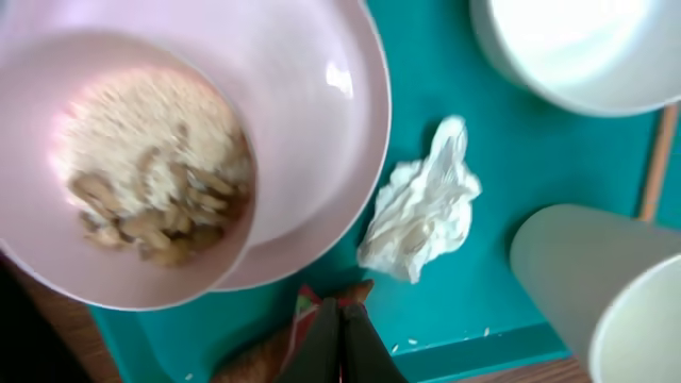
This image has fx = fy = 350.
Is the grainy food scraps at x=149, y=169 nearer to the point the photo was taken from than the teal tray at x=511, y=160?
(A) No
(B) Yes
=> (B)
Please report the distance between the lens and the point at x=486, y=268.
(A) 5.6 in
(B) 3.7 in
(C) 8.4 in
(D) 2.5 in
=> (C)
is the point at x=457, y=81 closer than 4 in to the camera
(A) No
(B) Yes
=> (A)
Determine the distance from the grainy food scraps at x=149, y=169 to the teal tray at x=511, y=160.
(A) 7.5 in
(B) 12.2 in
(C) 19.8 in
=> (A)
So how far away from us is the point at x=421, y=179 in this picture?
(A) 65.2 in
(B) 15.0 in
(C) 7.2 in
(D) 31.3 in
=> (C)
At what distance from the camera does the point at x=524, y=183 appear?
(A) 7.9 in
(B) 12.0 in
=> (A)
How far from the camera would you say the point at x=236, y=221 is?
(A) 7.0 in
(B) 3.4 in
=> (A)
